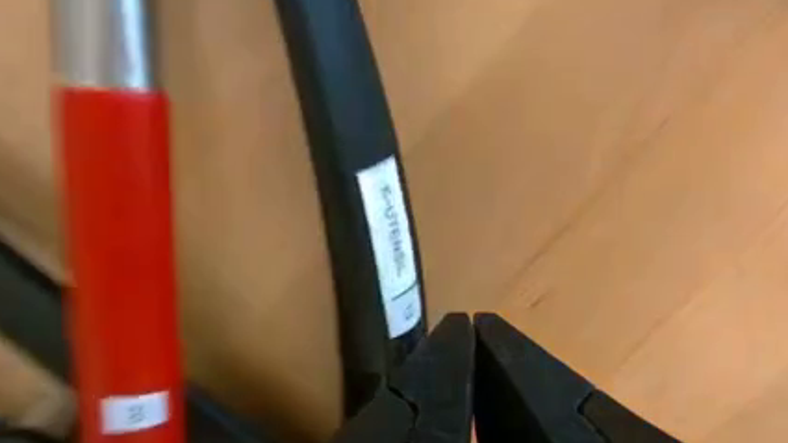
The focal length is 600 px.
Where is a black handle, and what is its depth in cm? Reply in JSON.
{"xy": [353, 193], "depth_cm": 12.2}
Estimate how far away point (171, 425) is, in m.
0.128
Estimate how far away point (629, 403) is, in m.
0.188
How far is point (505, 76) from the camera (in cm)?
14.8
